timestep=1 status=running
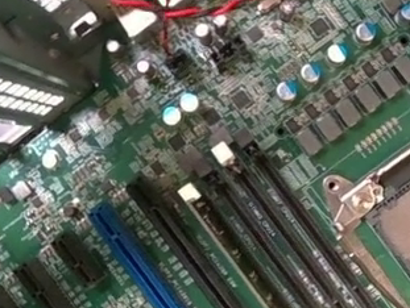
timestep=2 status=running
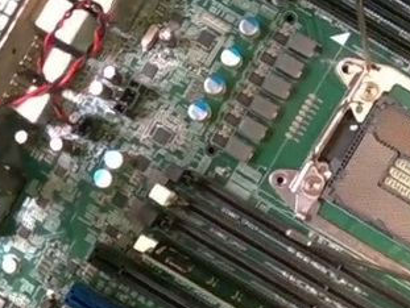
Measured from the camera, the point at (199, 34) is 0.228m away.
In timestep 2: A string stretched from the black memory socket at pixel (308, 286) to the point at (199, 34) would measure 0.119m.
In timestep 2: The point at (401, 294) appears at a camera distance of 0.214m.
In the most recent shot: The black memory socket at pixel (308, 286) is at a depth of 0.221m.
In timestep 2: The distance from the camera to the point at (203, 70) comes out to 0.228m.
